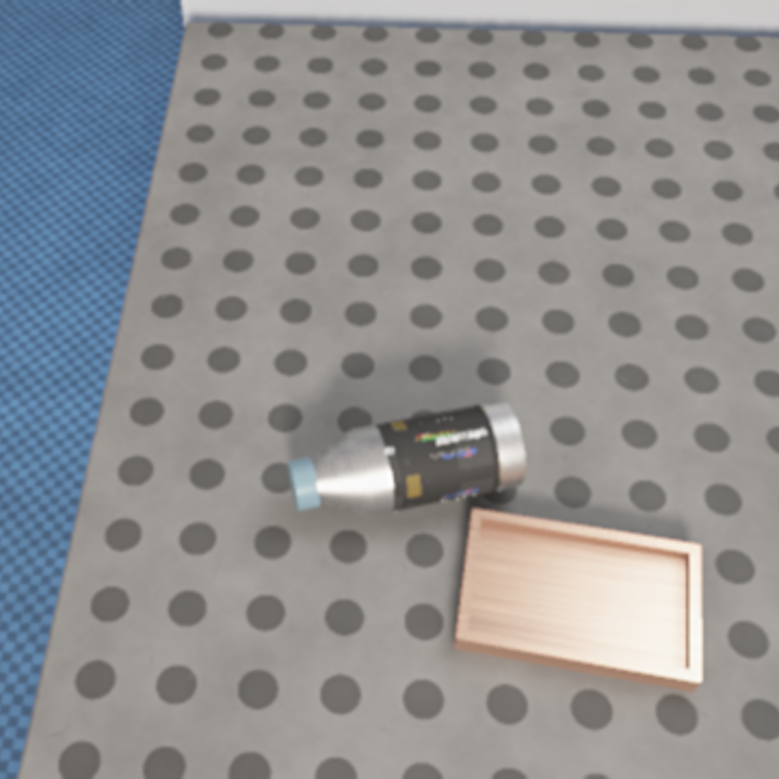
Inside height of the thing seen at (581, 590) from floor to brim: 0.9 cm
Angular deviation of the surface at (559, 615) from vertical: 90°
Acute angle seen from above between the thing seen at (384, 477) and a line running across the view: 15°
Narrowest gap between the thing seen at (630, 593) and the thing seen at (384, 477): 0.8 cm
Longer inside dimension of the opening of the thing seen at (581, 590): 12.1 cm
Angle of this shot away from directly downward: 36°
